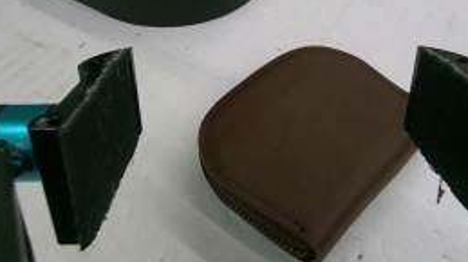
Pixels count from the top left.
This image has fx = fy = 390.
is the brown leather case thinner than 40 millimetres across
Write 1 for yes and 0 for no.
0
